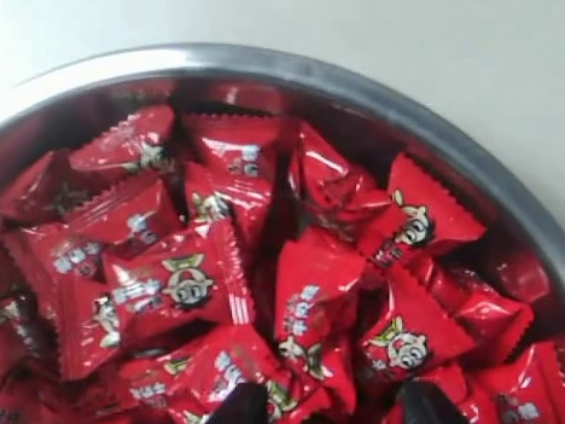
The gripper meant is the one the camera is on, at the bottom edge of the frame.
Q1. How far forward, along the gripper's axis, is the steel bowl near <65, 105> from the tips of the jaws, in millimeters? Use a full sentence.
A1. Looking down the gripper's axis, the fingertips are behind the steel bowl near <65, 105> by 69 mm.

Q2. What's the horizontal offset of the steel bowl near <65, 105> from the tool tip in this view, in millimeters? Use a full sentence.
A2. The left/right gap between the gripper fingers and the steel bowl near <65, 105> measures 73 mm to the left.

